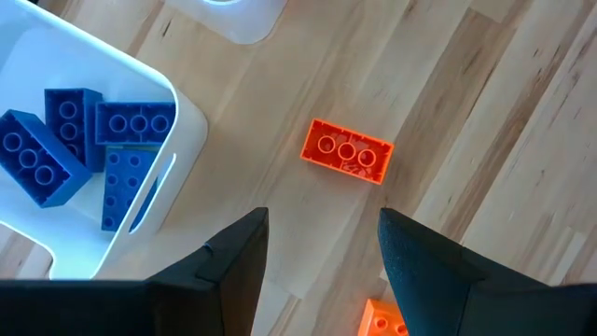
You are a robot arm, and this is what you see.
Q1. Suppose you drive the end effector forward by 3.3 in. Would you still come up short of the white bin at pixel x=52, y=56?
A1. Yes

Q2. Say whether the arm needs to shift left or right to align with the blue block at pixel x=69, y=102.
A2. Left

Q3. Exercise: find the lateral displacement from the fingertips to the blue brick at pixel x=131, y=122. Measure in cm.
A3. 13.7 cm left

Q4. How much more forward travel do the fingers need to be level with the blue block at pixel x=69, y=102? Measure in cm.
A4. 13.2 cm

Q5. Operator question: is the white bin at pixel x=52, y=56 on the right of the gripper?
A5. No

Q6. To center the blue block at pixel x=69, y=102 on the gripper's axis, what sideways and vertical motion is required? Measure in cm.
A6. 18.5 cm left, 2.7 cm up

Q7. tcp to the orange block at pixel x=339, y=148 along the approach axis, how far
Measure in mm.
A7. 123 mm

